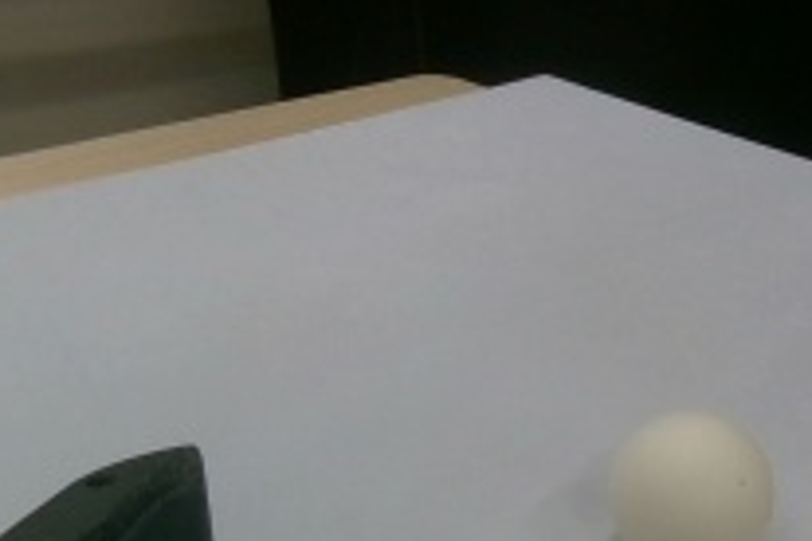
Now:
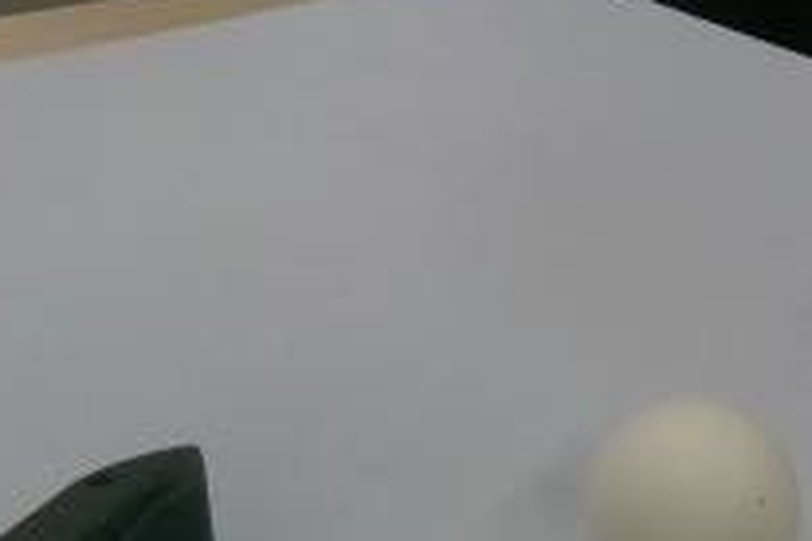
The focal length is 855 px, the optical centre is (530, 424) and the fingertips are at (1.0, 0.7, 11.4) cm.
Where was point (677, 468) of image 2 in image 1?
[677, 461]
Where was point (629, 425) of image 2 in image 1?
[636, 438]
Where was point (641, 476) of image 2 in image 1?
[649, 467]
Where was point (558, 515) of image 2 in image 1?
[584, 515]
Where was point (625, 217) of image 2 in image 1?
[635, 287]
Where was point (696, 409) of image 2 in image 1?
[692, 420]
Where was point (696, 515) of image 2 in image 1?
[692, 496]
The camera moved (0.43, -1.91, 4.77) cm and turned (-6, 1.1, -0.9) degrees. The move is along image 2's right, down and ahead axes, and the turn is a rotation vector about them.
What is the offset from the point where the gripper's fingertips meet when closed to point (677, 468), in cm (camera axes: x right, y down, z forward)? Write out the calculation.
In image 1: (677, 461)
Lens distortion: small
Corrected for the turn = (677, 461) rotated by (6, -1.1, 0.9) degrees = (660, 374)
Shift in y = 374 - 468 = -94 px
Pixels from centre = 374 - 424 = -50 px
Depth = (focal length * move down - pixels from centre * move ahead) / shift = (855 * (-1.91) - (-50) * 4.77) / (-94) = (-1633.05 - (-238.5)) / (-94) = -1394.55 / (-94) = 14.8 cm
Right of the camera = (x - centre x) * depth / focal length = (677 - 530) * 14.8 / 855 = 2.5 cm
Down from the camera = (y - centre y) * depth / focal length = (468 - 424) * 14.8 / 855 = 0.8 cm
From the fingertips = (right, down, depth) - fingertips = (2.5, 0.8, 14.8) - (1.0, 0.7, 11.4) = (1.5, 0.1, 3.4) cm
Is that point where the fingertips would close? no
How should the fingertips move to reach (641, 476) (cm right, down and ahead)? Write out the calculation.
In image 1: (649, 467)
Lens distortion: small
Corrected for the turn = (649, 467) rotated by (6, -1.1, 0.9) degrees = (632, 379)
Shift in y = 379 - 476 = -97 px
Pixels from centre = 379 - 424 = -45 px
Depth = (focal length * move down - pixels from centre * move ahead) / shift = (855 * (-1.91) - (-45) * 4.77) / (-97) = (-1633.05 - (-214.65)) / (-97) = -1418.4 / (-97) = 14.6 cm
Right of the camera = (x - centre x) * depth / focal length = (641 - 530) * 14.6 / 855 = 1.9 cm
Down from the camera = (y - centre y) * depth / focal length = (476 - 424) * 14.6 / 855 = 0.9 cm
From the fingertips = (right, down, depth) - fingertips = (1.9, 0.9, 14.6) - (1.0, 0.7, 11.4) = (0.9, 0.2, 3.2) cm
Is that point where the fingertips would close? no
